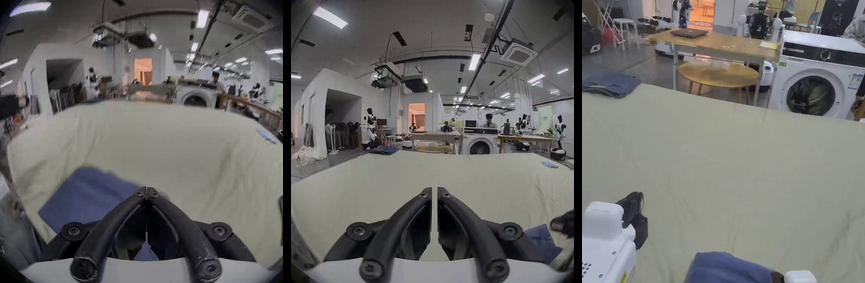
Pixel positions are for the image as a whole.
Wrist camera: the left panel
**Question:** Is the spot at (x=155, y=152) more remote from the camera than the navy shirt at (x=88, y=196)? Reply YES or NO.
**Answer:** YES.

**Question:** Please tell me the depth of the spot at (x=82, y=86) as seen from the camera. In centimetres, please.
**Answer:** About 400.4 centimetres.

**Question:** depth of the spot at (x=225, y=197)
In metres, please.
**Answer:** About 0.165 metres.

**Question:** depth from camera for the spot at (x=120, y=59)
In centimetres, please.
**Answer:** About 487.6 centimetres.

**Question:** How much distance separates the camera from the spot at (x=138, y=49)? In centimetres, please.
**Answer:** About 490.0 centimetres.

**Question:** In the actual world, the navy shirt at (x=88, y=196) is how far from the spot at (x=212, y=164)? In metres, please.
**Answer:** About 0.336 metres.

